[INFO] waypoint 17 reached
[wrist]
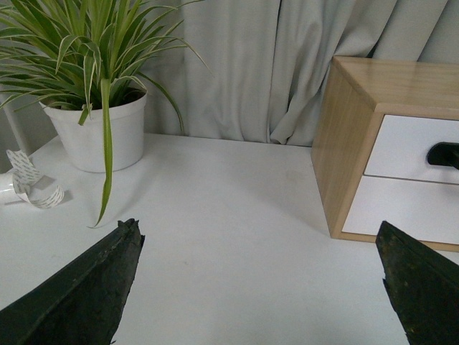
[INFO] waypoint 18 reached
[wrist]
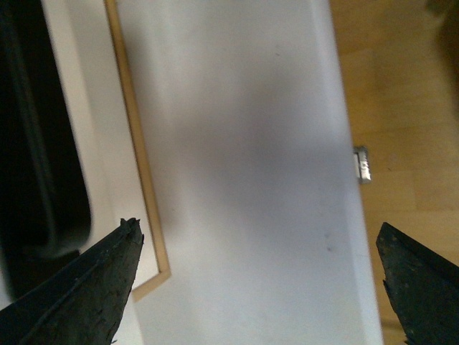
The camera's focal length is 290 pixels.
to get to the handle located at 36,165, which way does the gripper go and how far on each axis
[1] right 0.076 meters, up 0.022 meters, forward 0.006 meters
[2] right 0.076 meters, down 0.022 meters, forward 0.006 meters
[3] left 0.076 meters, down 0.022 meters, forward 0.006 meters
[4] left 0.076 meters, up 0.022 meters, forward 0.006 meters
[4] left 0.076 meters, up 0.022 meters, forward 0.006 meters
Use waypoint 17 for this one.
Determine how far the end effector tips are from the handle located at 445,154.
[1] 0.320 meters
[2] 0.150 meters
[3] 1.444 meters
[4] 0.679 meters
[1] 0.320 meters
